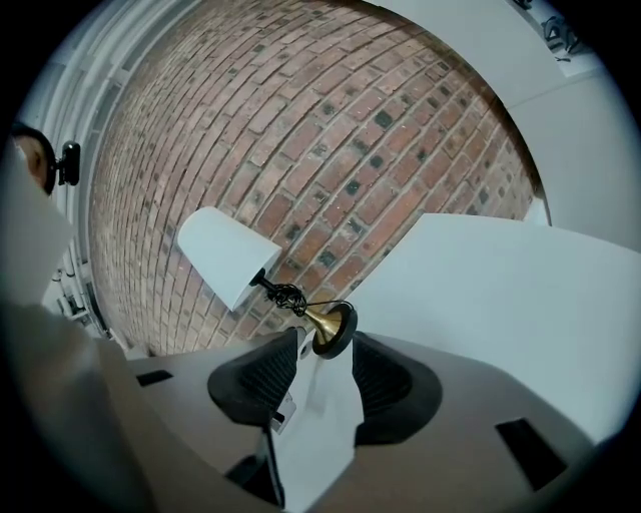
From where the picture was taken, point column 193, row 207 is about thirty-six centimetres away.
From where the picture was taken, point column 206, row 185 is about thirty-four centimetres away.
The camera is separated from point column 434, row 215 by twenty-nine centimetres.
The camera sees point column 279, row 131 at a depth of thirty centimetres.
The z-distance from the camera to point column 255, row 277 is twenty-seven centimetres.
